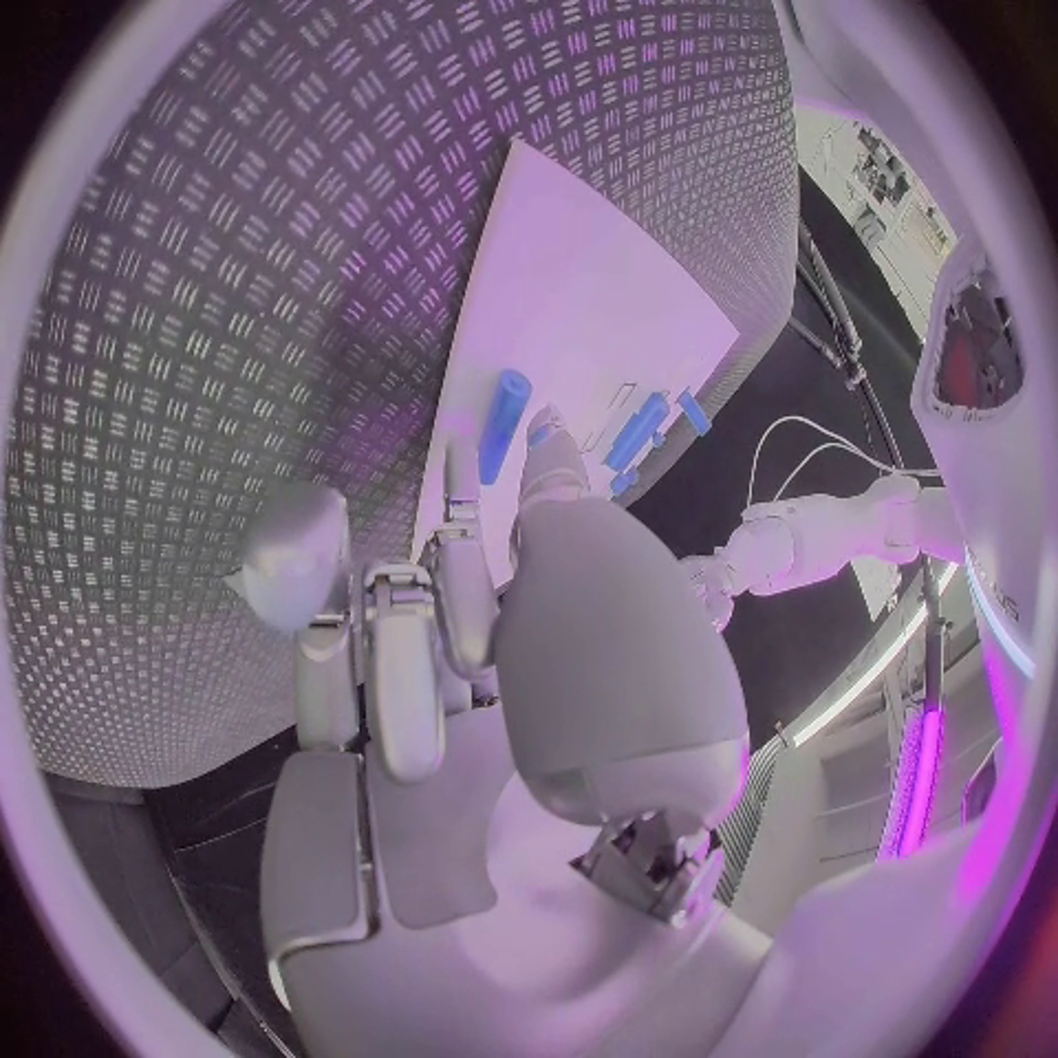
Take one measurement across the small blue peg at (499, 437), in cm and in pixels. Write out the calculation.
Physical span ≈ 5.0 cm
Endpoints: (487, 486), (517, 373)
Span in pixels = √((517 - 487)² + (486 - 373)²) = 117 px
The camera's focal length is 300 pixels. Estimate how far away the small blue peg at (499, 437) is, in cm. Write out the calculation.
Distance = focal length · physical span / span in pixels = 300 · 5.0 / 117 = 12.8 cm
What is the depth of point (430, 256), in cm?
7.3
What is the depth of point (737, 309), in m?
0.231
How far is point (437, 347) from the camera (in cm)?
9.9
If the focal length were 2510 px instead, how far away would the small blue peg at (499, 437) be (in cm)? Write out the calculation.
Distance = focal length · physical span / span in pixels = 2510 · 5.0 / 117 = 107.3 cm
